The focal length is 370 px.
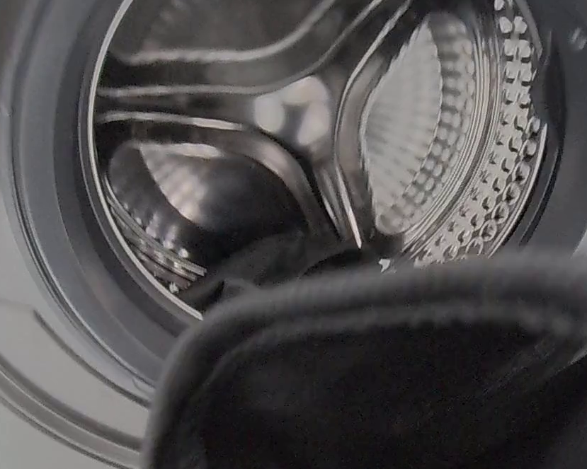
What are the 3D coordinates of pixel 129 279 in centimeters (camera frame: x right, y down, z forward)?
(-10.3, 2.3, 22.9)

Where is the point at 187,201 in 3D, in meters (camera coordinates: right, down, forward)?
(-0.131, -0.044, 0.471)

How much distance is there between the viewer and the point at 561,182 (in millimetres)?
220

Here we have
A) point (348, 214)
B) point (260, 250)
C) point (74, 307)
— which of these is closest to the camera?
point (74, 307)

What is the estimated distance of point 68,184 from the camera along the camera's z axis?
0.17m

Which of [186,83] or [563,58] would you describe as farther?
[186,83]

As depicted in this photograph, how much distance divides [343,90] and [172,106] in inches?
7.14

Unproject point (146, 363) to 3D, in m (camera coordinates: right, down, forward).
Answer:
(-0.081, 0.065, 0.189)

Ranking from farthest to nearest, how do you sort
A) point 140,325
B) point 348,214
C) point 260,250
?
point 348,214, point 260,250, point 140,325

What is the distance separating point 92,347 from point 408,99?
42.6cm

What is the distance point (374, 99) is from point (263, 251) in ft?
0.72

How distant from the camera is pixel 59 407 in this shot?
0.19 metres

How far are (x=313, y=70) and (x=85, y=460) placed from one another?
400 mm

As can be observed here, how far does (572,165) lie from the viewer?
0.676ft

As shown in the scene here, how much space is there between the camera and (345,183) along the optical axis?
0.47 meters

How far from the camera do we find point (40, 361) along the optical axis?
0.18 m

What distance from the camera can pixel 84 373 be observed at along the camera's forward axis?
186mm

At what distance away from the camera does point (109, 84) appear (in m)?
0.39

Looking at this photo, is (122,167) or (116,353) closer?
(116,353)

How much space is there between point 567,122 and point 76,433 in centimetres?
37.0

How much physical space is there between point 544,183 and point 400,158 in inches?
9.97

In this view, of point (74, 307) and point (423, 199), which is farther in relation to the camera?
point (423, 199)

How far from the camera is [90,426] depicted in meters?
0.20
